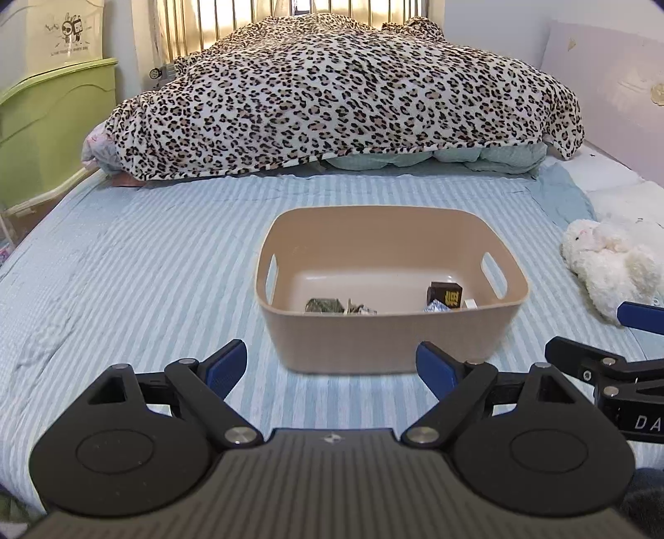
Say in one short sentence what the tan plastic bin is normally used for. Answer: It is normally used for storing and carrying small household items.
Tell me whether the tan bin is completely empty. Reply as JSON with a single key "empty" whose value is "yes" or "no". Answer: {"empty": "no"}
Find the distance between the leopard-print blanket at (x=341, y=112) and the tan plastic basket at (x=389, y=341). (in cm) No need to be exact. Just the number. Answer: 58
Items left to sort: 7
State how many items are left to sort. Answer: 7 items
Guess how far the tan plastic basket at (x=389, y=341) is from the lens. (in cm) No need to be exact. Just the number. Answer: 29
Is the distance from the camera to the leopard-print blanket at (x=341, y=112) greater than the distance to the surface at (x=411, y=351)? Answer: yes
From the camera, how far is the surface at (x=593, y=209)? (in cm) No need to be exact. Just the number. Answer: 58
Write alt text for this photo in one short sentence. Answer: A tan bin holding a few small items sits on a striped blue bed, with black gripper parts in the foreground.
